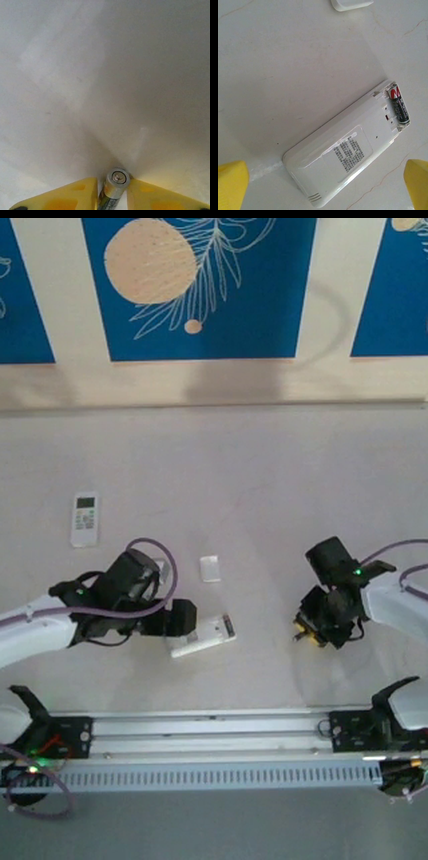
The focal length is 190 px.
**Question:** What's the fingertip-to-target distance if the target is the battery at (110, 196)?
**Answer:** 0.9 cm

